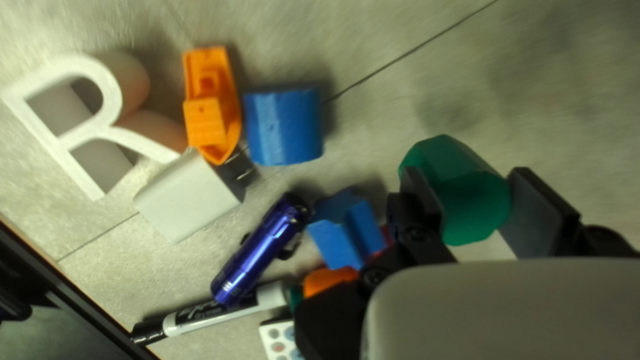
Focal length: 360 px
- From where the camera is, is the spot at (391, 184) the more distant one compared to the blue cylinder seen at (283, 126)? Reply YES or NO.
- YES
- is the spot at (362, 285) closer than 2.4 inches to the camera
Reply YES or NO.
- NO
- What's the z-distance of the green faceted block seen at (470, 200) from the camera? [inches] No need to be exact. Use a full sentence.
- The estimated depth of the green faceted block seen at (470, 200) from the camera is 6 inches.
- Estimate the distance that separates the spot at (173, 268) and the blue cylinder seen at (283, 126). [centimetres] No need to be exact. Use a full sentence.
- The distance of the spot at (173, 268) from the blue cylinder seen at (283, 126) is about 15 centimetres.
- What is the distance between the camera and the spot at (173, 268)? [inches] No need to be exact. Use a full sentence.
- The z-distance from the camera to the spot at (173, 268) is 10 inches.
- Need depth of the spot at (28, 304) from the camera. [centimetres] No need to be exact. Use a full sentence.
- The spot at (28, 304) is at a depth of 25 centimetres.
